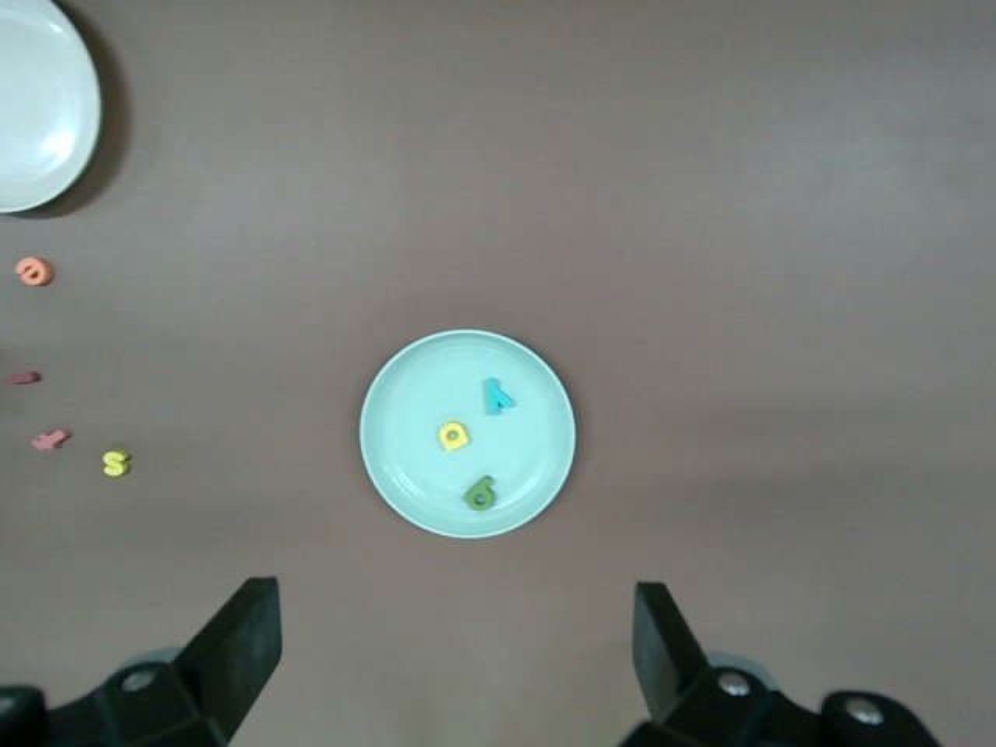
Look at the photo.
Moving forward 0.9m along where it's aimed, does the hand stay short of the blue plate @ (483, 388)? Answer yes or no.
No

